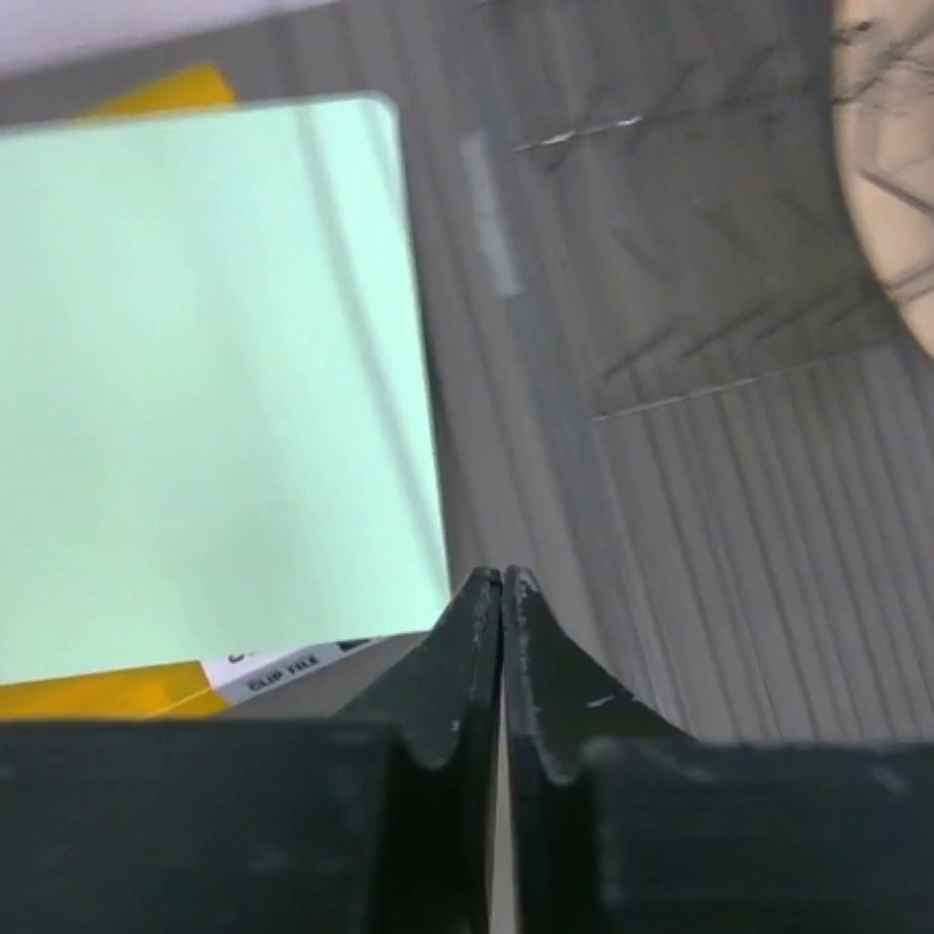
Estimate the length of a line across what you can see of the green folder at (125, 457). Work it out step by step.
Real span ≈ 21.7 cm
Opposite edges: (91, 124), (147, 664)
Apparent span = √((147 - 91)² + (664 - 124)²) = 543 px
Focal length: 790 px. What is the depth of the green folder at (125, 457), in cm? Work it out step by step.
Depth = focal length × real span / apparent span = 790 × 21.7 / 543 = 31.6 cm
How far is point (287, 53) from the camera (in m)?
0.325
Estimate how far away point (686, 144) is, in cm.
32.6
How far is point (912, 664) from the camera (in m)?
0.316
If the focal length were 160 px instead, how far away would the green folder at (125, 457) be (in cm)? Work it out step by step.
Depth = focal length × real span / apparent span = 160 × 21.7 / 543 = 6.4 cm
